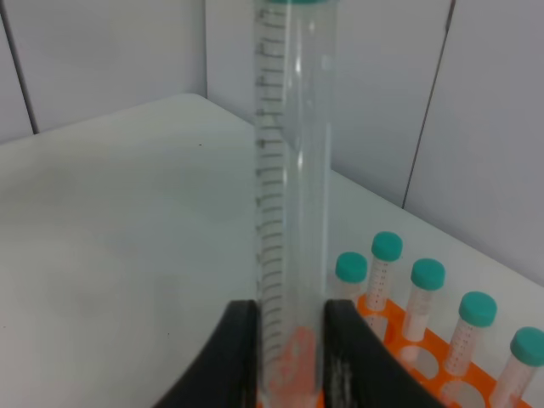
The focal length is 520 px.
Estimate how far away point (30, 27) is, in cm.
58.9
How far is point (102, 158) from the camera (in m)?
0.628
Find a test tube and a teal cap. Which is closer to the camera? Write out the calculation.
Test tube: pixel (350, 271), depth ≈ 35.6 cm
Teal cap: pixel (478, 306), depth ≈ 30.9 cm
Comparison: 30.9 < 35.6
Closer to the camera: teal cap
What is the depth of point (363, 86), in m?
0.572
